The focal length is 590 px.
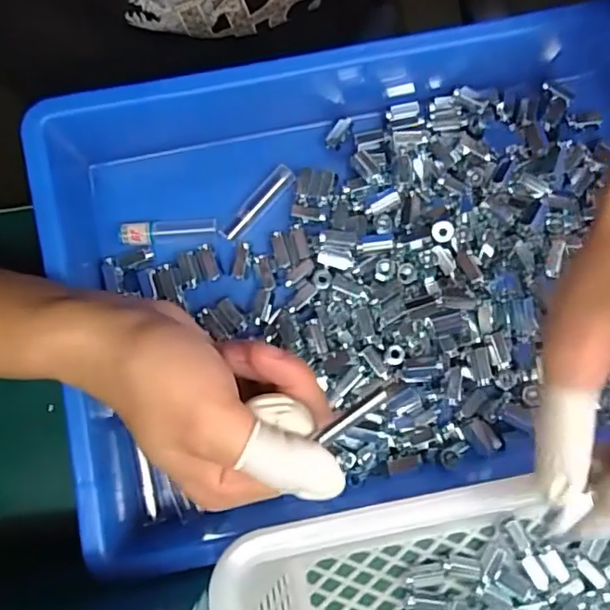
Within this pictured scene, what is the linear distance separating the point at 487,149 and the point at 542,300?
0.311ft

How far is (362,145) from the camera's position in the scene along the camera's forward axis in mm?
360

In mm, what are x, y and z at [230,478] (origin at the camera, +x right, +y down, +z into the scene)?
(-29, 67, 225)

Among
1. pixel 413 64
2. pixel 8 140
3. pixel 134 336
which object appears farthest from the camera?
pixel 8 140

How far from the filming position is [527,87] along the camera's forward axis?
368 millimetres

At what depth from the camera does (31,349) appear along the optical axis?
23.1cm

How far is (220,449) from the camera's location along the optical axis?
8.27 inches

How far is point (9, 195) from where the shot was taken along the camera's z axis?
57.2cm

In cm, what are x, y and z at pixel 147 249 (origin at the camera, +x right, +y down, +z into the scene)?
(-9.4, -3.3, 35.1)

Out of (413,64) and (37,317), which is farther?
(413,64)

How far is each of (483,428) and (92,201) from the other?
26.9 centimetres

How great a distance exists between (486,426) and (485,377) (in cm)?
2.9

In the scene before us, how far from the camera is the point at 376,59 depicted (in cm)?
35.6

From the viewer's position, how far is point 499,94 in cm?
36.1

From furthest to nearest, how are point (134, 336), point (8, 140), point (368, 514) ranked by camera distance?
point (8, 140) > point (368, 514) > point (134, 336)

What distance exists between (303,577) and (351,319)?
5.93 inches

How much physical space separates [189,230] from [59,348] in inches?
5.59

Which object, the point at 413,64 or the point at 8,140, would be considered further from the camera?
the point at 8,140

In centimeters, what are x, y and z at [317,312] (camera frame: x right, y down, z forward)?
(0.7, 0.5, 34.5)

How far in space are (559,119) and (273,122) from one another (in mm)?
178

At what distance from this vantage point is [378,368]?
0.332 m

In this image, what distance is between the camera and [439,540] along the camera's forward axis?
1.121ft

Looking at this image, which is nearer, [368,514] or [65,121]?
[368,514]
